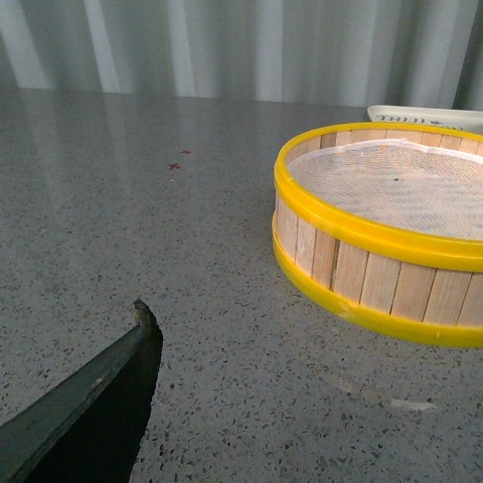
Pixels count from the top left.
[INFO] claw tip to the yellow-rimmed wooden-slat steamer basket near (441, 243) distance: 11.5cm.
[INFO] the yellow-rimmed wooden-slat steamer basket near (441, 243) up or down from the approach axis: Down.
